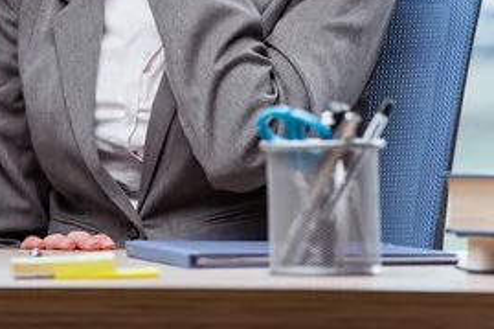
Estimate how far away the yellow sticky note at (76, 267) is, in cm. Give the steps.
Endpoints: (10, 267), (156, 267)
True span ≈ 9.6 cm
Span in pixels = 156 - 10 = 146 px
Focal length ≈ 4010 px
Distance = focal length · true span / span in pixels = 4010 · 9.6 / 146 = 263.7 cm
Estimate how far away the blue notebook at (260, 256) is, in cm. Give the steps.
Endpoints: (128, 254), (456, 254)
True span ≈ 22.3 cm
Span in pixels = 456 - 128 = 328 px
Distance = focal length · true span / span in pixels = 4010 · 22.3 / 328 = 272.6 cm
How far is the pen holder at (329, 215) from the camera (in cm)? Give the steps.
Endpoints: (316, 138), (316, 275)
True span ≈ 9.0 cm
Span in pixels = 275 - 138 = 137 px
Distance = focal length · true span / span in pixels = 4010 · 9.0 / 137 = 263.4 cm
